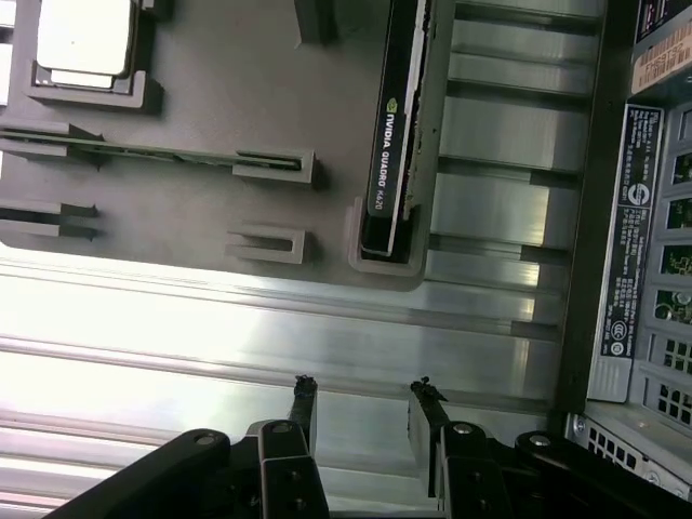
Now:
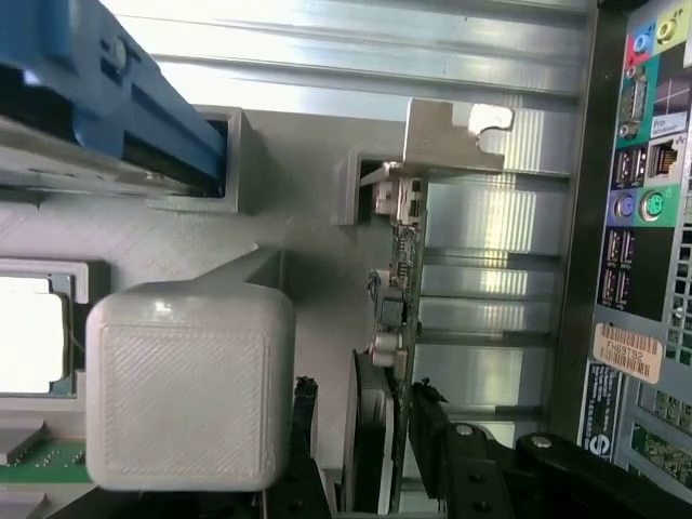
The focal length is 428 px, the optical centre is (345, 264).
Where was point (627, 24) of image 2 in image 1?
out of view
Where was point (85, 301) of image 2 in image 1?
[149, 6]
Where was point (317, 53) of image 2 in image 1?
out of view
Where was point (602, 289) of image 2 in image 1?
[641, 24]
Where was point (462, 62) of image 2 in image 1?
out of view
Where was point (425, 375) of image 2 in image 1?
[458, 128]
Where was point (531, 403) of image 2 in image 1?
[566, 167]
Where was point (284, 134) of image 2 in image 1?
out of view
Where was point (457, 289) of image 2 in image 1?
[492, 45]
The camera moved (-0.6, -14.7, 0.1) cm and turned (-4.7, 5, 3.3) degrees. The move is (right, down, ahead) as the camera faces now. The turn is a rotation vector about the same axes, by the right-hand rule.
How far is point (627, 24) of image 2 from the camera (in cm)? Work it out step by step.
In image 1: out of view, so can't triangulate
Depth by eye ~ 18.7 cm
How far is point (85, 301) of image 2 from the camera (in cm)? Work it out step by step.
In image 1: (149, 6)
Lens distortion: small
Without the rotation = (149, 6) rotated by (4.7, -5, -3.3) degrees = (71, -45)
Disparity in y = -45 - 301 = -346 px
Pixels from centre = -45 - 264 = -309 px
Depth = (focal length * move down - pixels from centre * move ahead) / disparity = (428 * (-14.7) - (-309) * 0.1) / (-346) = (-6291.6 - (-30.9)) / (-346) = -6260.7 / (-346) = 18.1 cm
